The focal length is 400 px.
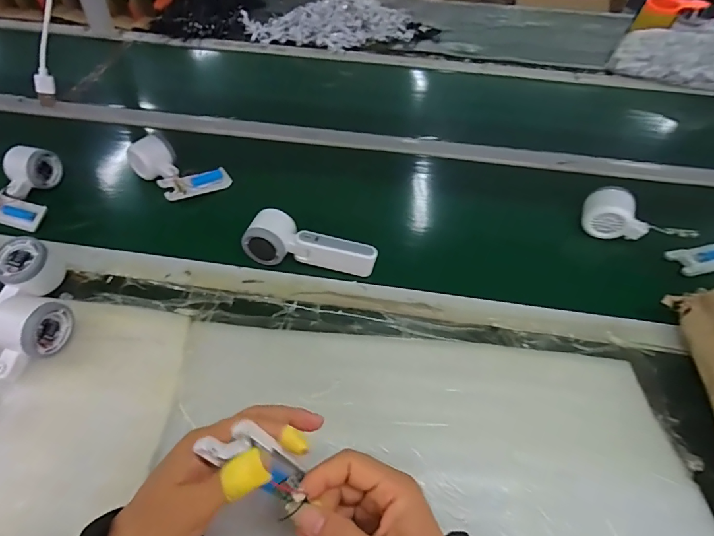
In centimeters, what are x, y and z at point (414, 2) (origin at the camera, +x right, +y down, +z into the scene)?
(15.2, -73.5, 113.5)

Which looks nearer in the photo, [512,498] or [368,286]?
[512,498]

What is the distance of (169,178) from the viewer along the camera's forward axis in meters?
0.575

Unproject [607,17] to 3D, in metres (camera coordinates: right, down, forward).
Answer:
(0.665, -0.674, 1.165)

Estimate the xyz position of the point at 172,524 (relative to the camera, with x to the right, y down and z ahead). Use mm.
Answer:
(-113, 156, 232)

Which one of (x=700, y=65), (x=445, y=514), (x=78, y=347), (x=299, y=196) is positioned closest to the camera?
(x=445, y=514)

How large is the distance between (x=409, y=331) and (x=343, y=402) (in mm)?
114

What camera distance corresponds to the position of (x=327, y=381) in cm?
42.7

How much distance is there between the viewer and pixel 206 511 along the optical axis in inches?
9.29

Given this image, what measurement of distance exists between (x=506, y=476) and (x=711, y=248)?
0.482 metres

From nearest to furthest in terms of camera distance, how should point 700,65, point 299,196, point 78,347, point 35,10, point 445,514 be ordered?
point 445,514 < point 78,347 < point 299,196 < point 700,65 < point 35,10

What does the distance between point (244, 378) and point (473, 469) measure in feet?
0.781

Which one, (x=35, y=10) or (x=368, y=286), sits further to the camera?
(x=35, y=10)

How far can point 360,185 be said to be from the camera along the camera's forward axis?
2.866ft

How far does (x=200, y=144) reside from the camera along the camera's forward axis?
27.07 inches

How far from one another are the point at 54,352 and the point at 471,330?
1.514 ft

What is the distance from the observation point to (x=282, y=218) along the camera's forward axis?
51.3 centimetres

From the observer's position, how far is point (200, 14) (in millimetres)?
980

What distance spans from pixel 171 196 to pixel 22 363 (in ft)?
0.938

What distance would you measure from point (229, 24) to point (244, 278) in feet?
2.697

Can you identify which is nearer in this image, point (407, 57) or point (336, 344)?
point (336, 344)

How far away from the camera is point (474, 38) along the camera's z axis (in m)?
1.060

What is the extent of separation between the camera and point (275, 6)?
3.655 feet
